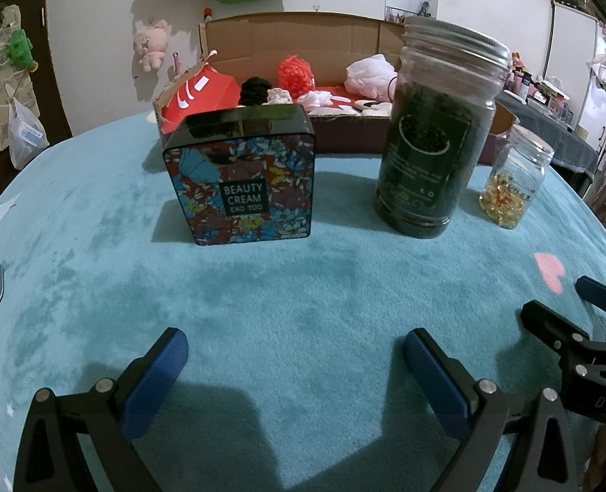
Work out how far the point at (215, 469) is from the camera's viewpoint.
It's 6.8 centimeters away.
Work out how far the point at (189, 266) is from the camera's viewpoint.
It's 13.4 centimeters away.
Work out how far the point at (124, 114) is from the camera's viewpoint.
It's 103.5 centimeters away.
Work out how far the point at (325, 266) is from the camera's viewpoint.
It's 13.7 centimeters away.
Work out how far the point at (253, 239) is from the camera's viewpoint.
It's 14.8 centimeters away.
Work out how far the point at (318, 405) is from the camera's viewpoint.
It's 9.0 centimeters away.
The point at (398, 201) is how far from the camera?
Somewhere near 14.5 centimeters.
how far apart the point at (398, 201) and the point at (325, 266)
Estimated: 5.8 centimeters.
